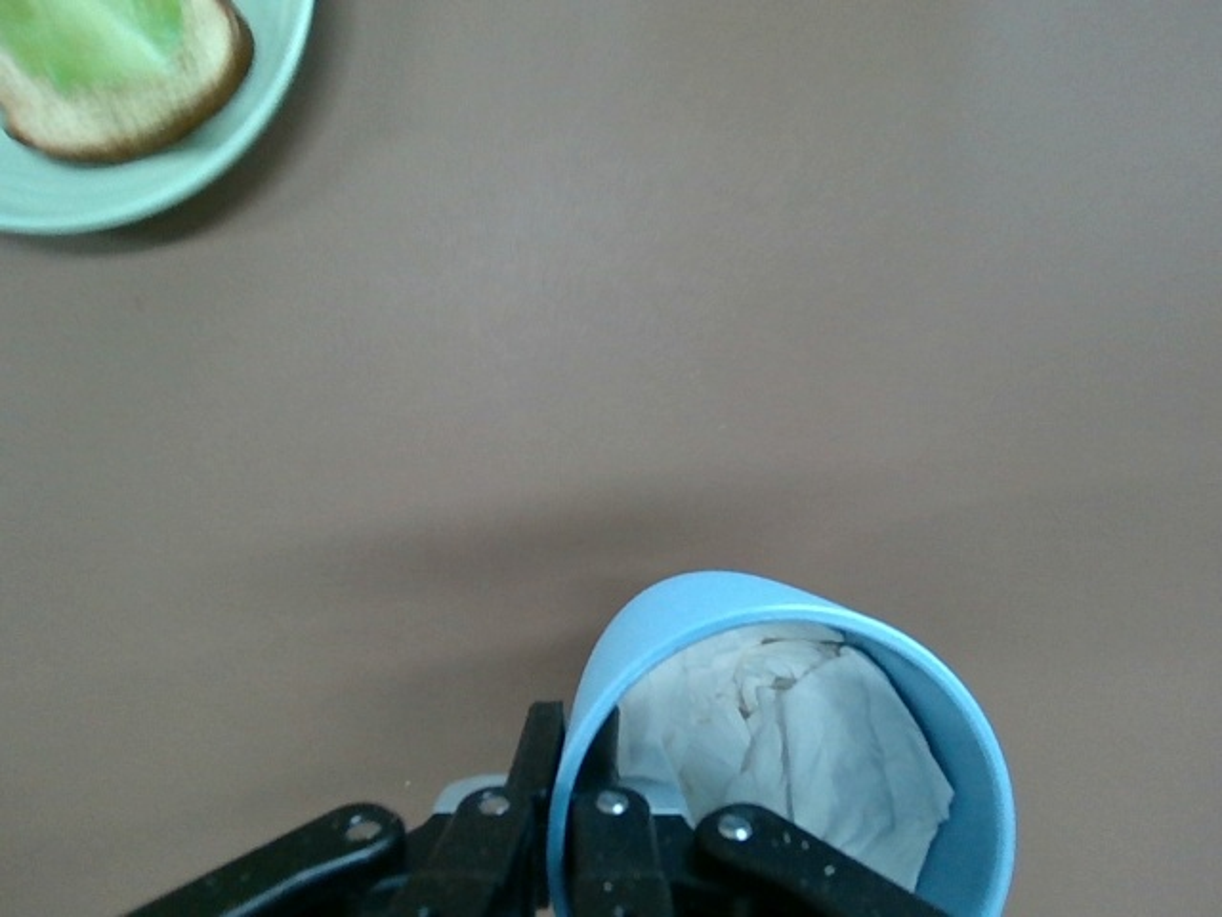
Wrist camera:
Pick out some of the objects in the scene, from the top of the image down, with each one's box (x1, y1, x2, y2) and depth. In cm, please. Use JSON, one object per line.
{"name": "bread slice", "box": [0, 0, 254, 162], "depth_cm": 25.4}
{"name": "mint green plate", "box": [0, 0, 313, 235], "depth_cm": 26.5}
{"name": "white crumpled cloth", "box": [619, 623, 953, 890], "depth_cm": 16.3}

